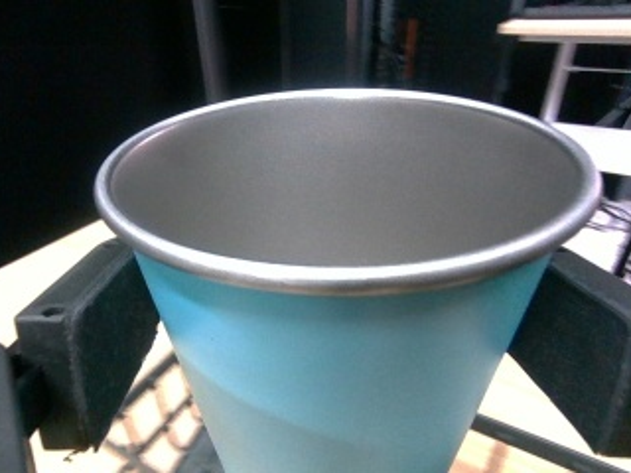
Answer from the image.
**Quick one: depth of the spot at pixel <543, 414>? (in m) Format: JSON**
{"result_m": 0.306}

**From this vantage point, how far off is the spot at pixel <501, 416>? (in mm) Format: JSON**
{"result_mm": 303}

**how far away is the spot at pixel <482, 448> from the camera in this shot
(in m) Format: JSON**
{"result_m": 0.281}

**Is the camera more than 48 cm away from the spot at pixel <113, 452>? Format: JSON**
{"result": false}

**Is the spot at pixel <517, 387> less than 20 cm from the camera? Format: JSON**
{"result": false}

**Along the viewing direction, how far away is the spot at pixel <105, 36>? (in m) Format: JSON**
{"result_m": 0.821}

